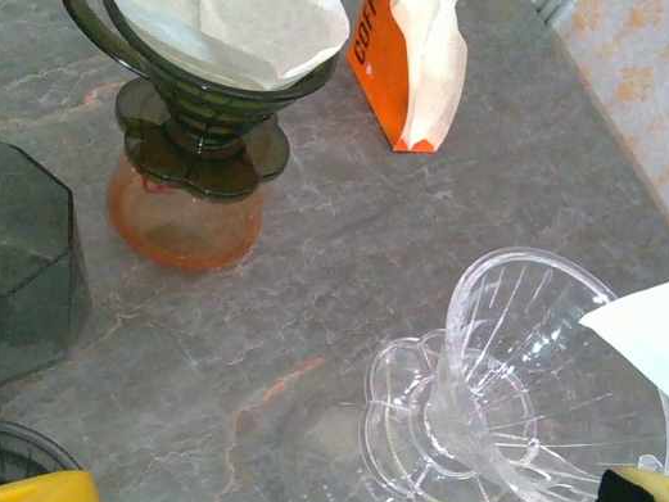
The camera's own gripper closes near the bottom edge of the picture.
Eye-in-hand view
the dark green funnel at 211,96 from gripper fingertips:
18.3 centimeters
